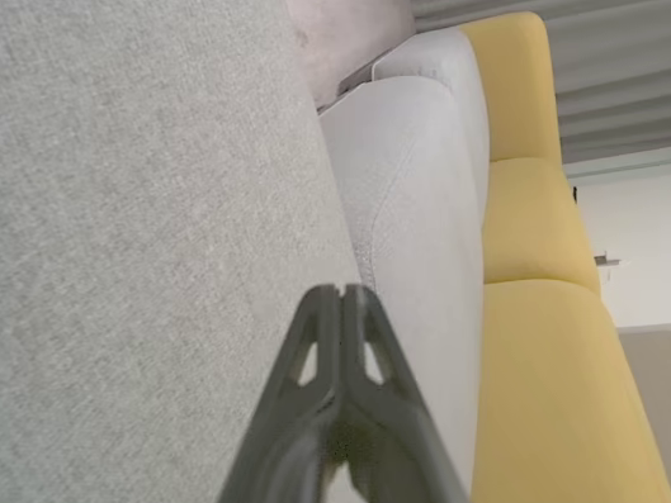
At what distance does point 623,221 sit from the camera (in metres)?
2.669

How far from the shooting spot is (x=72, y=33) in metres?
0.164

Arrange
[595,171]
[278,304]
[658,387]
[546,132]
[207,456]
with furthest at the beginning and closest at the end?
[595,171] → [546,132] → [658,387] → [278,304] → [207,456]

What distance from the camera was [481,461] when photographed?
1.092 meters

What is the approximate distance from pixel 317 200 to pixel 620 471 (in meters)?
0.925

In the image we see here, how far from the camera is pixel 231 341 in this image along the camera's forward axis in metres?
0.219

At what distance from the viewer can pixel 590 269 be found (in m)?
1.814

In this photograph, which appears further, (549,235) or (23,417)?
(549,235)

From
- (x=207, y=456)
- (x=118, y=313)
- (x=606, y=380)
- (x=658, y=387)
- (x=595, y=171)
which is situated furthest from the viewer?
(x=595, y=171)

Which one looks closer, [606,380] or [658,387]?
[606,380]

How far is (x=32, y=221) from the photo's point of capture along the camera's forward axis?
14.3 centimetres

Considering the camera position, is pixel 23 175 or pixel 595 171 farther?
pixel 595 171

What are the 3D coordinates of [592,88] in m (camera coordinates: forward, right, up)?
(3.437, 1.430, 0.912)

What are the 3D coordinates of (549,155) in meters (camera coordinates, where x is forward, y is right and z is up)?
(2.736, 0.945, 0.427)

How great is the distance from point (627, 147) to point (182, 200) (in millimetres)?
3787

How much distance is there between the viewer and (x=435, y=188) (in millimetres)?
939

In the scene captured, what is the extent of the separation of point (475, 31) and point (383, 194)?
87.94 inches

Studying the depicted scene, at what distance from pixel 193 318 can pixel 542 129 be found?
8.996 ft

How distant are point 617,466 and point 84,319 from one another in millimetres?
1085

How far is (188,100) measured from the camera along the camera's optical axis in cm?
21.4

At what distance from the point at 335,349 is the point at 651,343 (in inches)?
79.60

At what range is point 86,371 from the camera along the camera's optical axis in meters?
0.153

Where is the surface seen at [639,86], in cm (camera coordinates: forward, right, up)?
(338.4, 166.9, 90.7)
